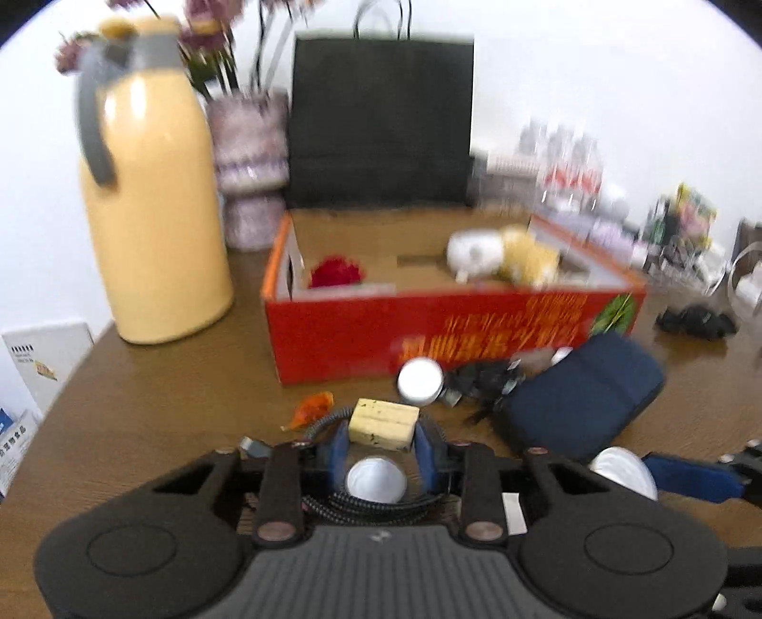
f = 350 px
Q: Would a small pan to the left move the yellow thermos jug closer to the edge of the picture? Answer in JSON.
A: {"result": "no"}
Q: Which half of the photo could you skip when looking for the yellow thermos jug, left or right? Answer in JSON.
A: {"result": "right"}
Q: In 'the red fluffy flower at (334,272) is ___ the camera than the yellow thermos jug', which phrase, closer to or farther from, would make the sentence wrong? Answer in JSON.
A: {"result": "closer to"}
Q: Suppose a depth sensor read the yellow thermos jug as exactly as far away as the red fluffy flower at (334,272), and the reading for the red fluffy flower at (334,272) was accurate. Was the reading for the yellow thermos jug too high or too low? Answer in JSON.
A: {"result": "too high"}
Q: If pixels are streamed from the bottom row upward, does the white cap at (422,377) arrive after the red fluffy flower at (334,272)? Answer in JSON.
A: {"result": "no"}
